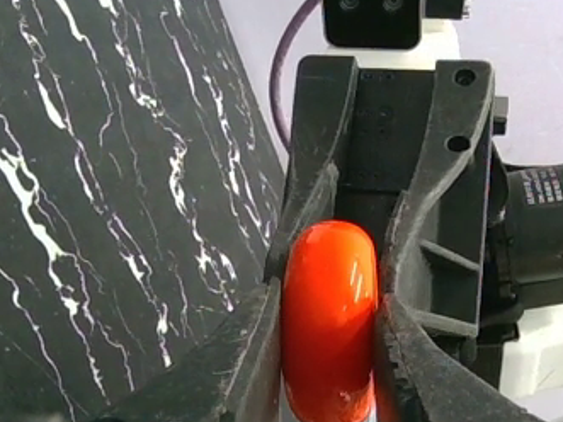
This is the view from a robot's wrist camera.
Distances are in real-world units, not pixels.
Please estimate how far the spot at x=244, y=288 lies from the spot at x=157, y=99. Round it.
Roughly 16 centimetres.

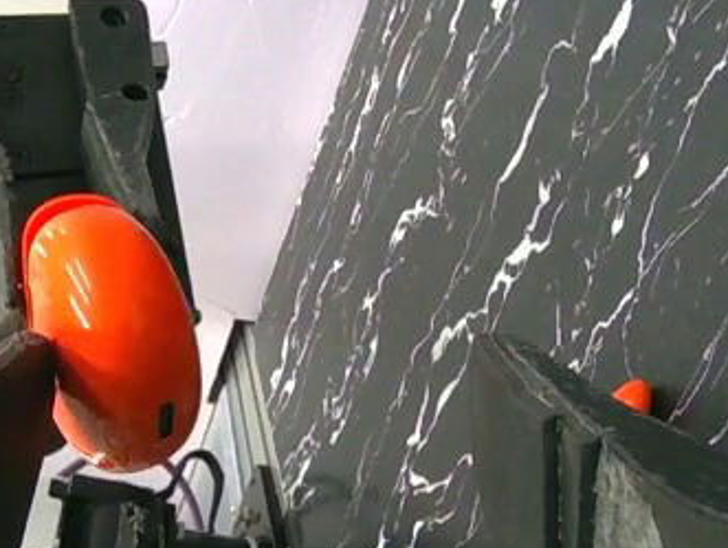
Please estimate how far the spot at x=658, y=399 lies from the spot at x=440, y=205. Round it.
Roughly 21 centimetres.

